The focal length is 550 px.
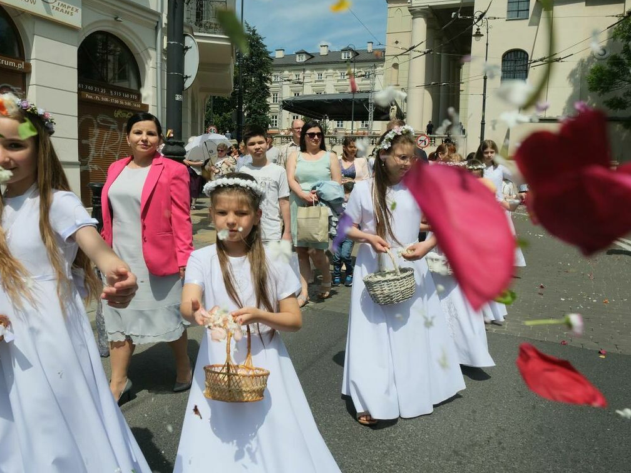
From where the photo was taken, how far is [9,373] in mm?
2098

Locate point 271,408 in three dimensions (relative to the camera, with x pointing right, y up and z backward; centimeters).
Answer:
(-19, -74, -236)

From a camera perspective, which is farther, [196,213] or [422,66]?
[422,66]

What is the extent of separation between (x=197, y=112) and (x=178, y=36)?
16566 mm

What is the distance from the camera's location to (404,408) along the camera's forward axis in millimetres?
3681

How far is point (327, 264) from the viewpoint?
713 cm

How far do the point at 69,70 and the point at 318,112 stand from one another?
7153 mm

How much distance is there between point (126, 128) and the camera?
153 inches

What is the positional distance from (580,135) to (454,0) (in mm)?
41595

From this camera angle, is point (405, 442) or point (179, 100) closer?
point (405, 442)

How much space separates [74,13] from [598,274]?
12000mm

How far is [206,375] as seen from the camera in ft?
7.41

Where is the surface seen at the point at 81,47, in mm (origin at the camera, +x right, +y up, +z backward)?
(-5689, 4607, -13066)

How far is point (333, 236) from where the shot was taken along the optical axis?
7643 millimetres

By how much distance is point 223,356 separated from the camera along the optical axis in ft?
8.00

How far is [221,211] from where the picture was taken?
2.61m

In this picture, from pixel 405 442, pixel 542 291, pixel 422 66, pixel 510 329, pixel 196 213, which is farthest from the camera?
pixel 422 66

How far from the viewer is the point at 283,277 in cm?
255

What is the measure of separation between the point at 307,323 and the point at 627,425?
314 centimetres

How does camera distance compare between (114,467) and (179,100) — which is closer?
(114,467)

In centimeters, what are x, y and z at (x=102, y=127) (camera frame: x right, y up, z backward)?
(-565, 288, -1424)

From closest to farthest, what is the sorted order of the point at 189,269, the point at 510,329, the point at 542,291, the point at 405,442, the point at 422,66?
the point at 189,269, the point at 405,442, the point at 510,329, the point at 542,291, the point at 422,66

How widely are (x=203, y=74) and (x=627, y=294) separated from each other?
16.8m
